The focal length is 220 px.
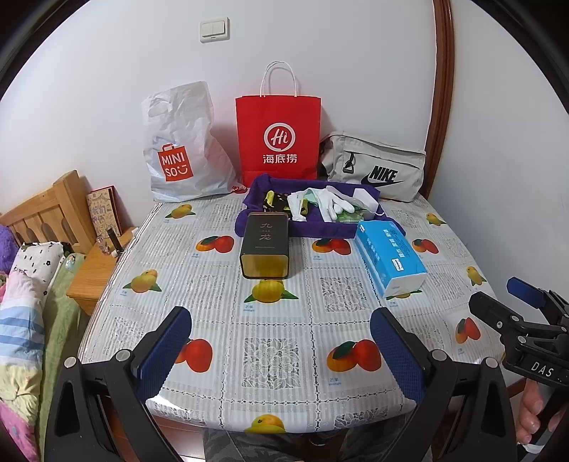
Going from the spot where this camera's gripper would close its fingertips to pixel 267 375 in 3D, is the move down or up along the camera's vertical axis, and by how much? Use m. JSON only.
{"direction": "down", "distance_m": 0.137}

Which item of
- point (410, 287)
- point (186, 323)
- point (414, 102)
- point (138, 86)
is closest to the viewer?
point (186, 323)

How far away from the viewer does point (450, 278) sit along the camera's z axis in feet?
1.247

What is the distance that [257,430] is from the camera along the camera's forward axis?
0.200 metres

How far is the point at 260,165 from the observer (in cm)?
59.8

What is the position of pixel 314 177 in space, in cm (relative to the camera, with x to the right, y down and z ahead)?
(10.3, -21.2, 63.4)

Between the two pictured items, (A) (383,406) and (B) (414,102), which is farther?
(B) (414,102)

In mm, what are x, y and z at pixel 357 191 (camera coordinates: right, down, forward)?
(202, -146, 536)

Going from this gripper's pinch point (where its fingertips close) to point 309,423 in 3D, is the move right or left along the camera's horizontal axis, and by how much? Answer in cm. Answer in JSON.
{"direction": "right", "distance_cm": 3.6}

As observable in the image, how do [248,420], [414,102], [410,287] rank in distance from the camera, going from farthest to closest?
1. [414,102]
2. [410,287]
3. [248,420]

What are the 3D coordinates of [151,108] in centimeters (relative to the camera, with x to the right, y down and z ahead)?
(-30.5, -32.6, 37.2)

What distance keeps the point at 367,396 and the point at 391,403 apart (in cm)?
4.0

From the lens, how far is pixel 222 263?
41.2cm

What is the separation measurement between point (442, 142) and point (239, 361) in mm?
951

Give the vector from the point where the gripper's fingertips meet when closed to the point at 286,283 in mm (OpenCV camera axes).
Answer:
(9, 28, 248)

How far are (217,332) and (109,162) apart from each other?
78.9cm

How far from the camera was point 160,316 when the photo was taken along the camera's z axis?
1.028 ft

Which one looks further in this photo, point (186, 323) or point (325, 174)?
point (325, 174)

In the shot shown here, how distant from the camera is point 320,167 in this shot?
0.655 m

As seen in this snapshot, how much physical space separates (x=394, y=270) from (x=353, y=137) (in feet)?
1.383

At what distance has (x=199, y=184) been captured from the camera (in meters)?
0.535

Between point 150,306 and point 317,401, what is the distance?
0.306 m

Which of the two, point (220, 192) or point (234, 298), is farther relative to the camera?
point (220, 192)

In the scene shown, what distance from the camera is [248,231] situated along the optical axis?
0.387m

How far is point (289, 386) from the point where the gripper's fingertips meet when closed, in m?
0.187

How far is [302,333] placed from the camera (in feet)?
1.003

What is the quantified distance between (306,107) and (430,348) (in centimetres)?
60.6
